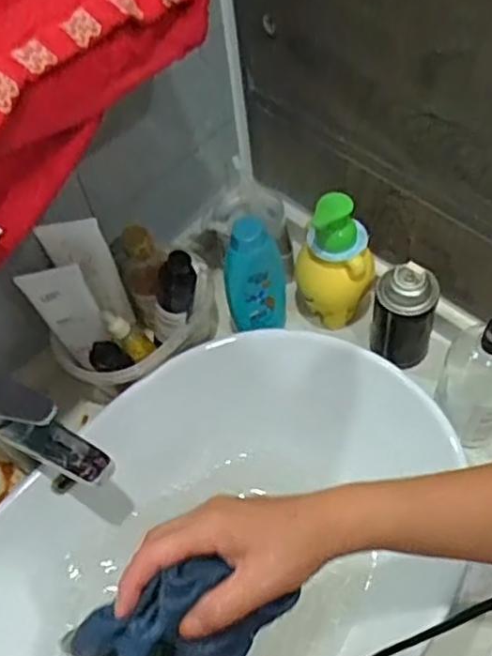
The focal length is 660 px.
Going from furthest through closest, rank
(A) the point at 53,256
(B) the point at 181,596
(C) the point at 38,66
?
(A) the point at 53,256
(C) the point at 38,66
(B) the point at 181,596

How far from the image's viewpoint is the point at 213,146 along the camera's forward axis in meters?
0.83

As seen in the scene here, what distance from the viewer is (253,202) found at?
82.1cm

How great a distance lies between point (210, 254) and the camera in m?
0.87

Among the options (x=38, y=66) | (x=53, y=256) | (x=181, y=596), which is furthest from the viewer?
(x=53, y=256)

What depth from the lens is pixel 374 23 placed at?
1.906 ft

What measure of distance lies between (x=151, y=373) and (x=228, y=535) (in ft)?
1.13

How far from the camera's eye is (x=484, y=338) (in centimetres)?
58.0

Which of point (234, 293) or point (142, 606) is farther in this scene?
point (234, 293)

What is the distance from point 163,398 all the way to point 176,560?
335 millimetres

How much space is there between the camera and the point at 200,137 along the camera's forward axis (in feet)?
2.70

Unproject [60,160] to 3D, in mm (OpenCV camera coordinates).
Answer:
(-123, -107, 488)

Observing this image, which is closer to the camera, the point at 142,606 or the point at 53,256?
the point at 142,606

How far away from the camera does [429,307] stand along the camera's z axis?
2.192ft

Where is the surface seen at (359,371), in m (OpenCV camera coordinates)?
(0.117, 0.047, 0.679)

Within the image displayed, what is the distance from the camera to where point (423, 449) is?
67.4 cm

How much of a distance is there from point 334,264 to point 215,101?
0.23m

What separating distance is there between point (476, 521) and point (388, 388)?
0.29 meters

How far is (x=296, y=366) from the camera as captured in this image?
2.253 ft

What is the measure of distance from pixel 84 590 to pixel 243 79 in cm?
56.0

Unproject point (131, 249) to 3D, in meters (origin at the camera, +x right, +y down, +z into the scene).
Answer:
(-0.113, -0.073, 0.711)

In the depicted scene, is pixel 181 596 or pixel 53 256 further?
pixel 53 256
